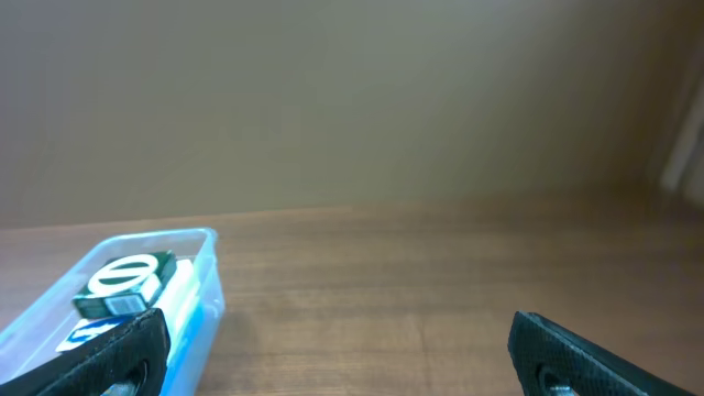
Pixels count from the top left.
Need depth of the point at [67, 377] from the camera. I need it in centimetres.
~6.0 centimetres.
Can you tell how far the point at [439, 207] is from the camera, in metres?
~0.619 metres.
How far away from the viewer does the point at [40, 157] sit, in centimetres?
~61.3 centimetres.
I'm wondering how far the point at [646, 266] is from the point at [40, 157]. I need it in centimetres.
~93.2 centimetres.
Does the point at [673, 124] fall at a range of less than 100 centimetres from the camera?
Yes.
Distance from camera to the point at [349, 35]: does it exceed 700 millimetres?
No.
